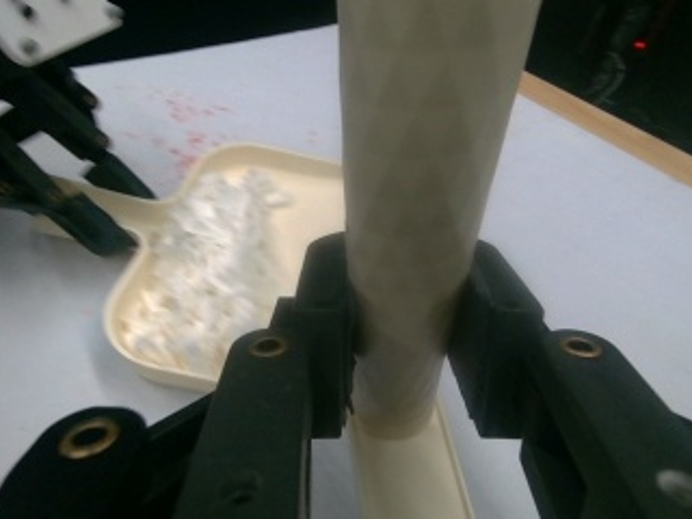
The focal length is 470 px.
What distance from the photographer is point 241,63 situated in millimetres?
457

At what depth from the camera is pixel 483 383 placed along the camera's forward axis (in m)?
0.081

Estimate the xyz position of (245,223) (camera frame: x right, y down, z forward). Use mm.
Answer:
(-64, -23, 300)

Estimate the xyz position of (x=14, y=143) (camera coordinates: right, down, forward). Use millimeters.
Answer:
(-163, -57, 234)

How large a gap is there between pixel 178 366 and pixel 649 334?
25.9 centimetres

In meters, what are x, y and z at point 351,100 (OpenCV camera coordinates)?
(0.001, -0.022, 0.066)

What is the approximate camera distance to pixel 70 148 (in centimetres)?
26.8

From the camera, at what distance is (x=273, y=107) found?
409mm

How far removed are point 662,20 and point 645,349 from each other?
177.3 centimetres

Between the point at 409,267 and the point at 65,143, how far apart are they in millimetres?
257

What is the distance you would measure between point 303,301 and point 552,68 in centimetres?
170.0

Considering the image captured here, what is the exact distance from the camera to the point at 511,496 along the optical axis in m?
0.195

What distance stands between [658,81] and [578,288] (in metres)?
1.728

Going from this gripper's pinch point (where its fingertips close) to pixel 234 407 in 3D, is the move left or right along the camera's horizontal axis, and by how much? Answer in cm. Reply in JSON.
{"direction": "left", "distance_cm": 2.7}

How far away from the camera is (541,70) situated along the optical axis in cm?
147.3

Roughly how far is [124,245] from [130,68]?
0.786ft

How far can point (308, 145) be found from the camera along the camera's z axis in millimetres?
371

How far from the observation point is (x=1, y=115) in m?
0.245

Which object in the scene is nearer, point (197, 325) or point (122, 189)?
point (197, 325)

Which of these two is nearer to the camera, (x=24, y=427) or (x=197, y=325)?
(x=24, y=427)

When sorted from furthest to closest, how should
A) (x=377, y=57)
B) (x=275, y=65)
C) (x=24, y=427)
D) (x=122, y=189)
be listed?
(x=275, y=65)
(x=122, y=189)
(x=24, y=427)
(x=377, y=57)

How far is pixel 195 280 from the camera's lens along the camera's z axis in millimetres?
264

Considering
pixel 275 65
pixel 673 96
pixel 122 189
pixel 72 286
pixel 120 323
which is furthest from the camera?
pixel 673 96

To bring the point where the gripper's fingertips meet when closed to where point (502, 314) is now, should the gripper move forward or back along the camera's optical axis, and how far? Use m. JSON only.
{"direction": "back", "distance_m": 0.035}

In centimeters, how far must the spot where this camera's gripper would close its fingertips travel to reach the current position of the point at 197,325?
16.0

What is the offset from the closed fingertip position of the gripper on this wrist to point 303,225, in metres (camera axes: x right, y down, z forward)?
(-0.039, -0.030, 0.192)

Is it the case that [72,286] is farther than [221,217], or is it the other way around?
[221,217]
